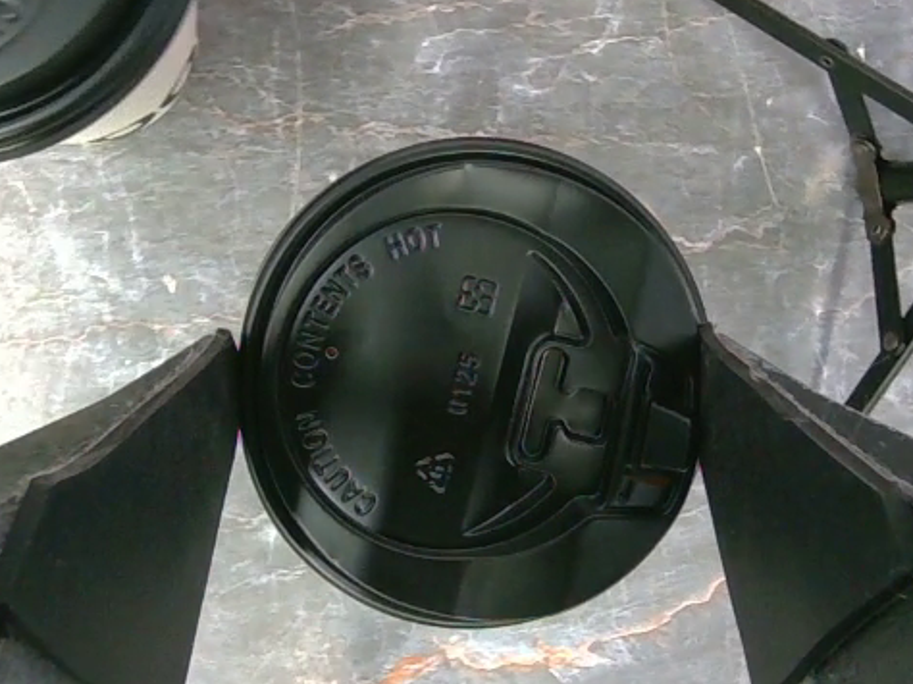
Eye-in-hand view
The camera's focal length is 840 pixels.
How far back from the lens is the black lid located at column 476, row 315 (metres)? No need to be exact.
around 0.14 m
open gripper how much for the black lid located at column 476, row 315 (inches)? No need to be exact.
around 3 in
